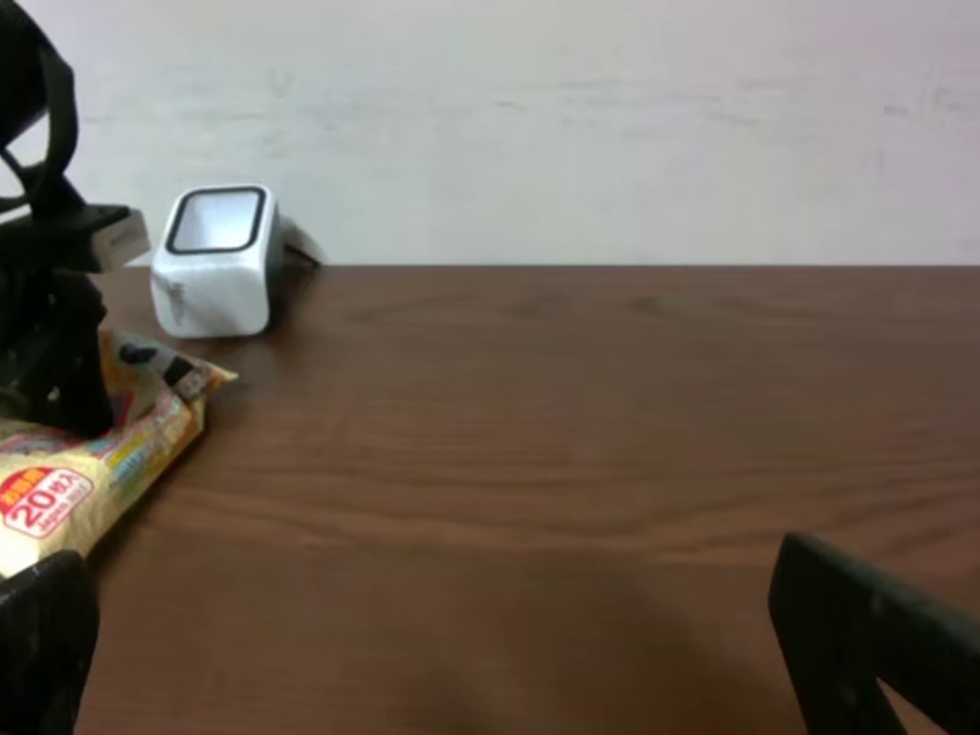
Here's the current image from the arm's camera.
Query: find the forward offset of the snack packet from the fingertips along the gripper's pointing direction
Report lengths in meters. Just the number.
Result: 0.180
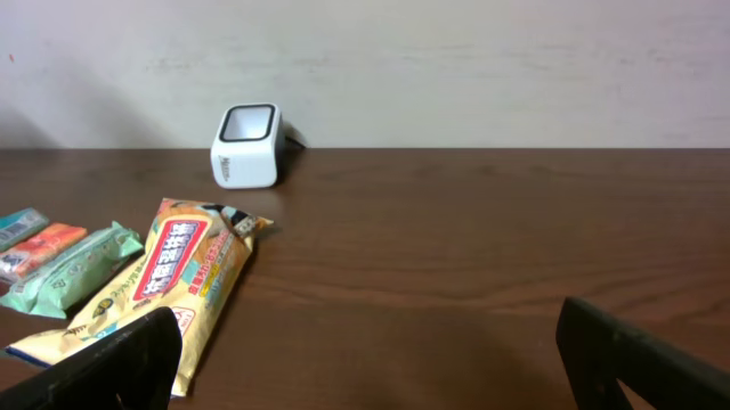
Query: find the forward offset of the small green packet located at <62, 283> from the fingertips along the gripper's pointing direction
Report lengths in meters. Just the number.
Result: 0.188
